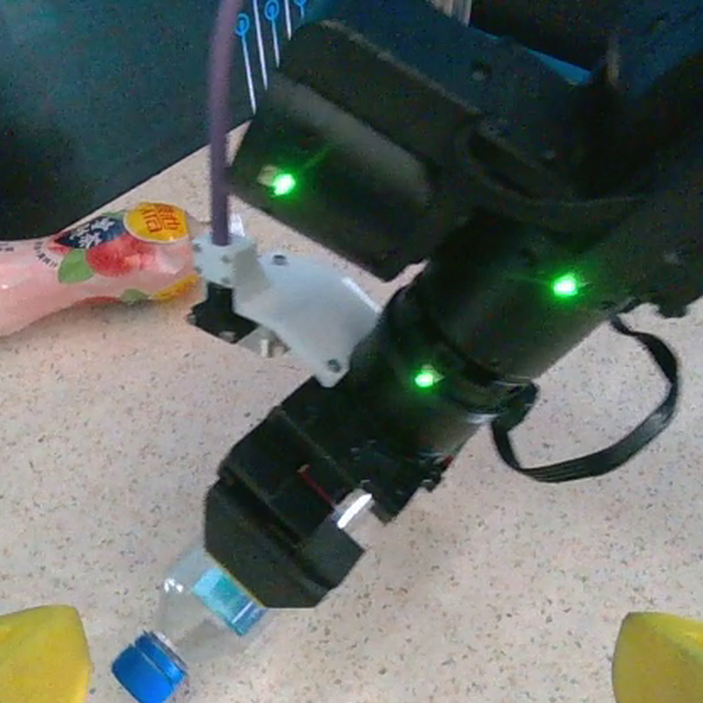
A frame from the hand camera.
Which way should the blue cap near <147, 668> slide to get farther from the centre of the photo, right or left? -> left
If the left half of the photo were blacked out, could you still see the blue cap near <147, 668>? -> no
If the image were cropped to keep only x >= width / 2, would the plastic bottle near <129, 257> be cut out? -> yes
